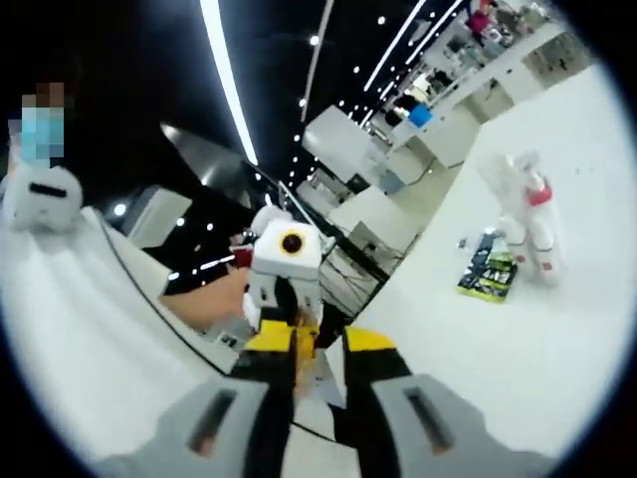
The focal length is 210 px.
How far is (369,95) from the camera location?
14.676 feet

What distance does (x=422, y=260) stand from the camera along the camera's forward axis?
1.601 ft

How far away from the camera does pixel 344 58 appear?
298.1 cm

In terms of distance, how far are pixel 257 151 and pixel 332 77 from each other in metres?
2.270

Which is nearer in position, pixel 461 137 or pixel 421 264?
pixel 421 264

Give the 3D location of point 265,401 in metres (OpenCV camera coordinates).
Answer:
(-0.019, 0.056, 0.052)

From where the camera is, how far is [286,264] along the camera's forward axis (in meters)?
0.223

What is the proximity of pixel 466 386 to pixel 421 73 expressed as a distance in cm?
598.3

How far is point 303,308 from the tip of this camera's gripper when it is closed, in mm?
71

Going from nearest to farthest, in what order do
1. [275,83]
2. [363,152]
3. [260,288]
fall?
[260,288] < [275,83] < [363,152]

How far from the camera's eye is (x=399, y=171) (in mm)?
3427

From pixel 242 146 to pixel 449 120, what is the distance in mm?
3099

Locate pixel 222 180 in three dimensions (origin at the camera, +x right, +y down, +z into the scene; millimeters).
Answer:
(-394, -224, 755)

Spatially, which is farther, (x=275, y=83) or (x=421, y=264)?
(x=275, y=83)

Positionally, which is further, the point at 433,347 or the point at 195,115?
the point at 195,115

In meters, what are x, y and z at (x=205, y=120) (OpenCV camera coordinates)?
(-1.471, -1.481, 2.081)

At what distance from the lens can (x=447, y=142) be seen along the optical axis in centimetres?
214.1

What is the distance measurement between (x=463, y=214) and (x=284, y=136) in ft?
14.713

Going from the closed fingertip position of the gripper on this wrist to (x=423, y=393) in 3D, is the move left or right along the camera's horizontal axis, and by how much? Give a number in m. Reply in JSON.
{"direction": "right", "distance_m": 0.021}

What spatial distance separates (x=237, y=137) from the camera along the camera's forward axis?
286.6cm

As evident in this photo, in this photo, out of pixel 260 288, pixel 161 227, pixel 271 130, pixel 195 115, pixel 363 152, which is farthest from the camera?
pixel 363 152

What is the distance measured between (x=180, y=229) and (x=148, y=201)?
5.838 feet

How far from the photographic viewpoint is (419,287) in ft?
1.386

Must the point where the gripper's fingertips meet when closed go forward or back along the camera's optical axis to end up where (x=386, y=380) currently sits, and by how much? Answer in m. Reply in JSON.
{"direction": "back", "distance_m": 0.071}

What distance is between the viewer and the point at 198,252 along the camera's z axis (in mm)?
4455

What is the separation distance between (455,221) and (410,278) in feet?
0.640

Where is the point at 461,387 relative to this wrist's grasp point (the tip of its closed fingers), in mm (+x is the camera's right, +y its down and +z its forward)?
(172, 142, 40)
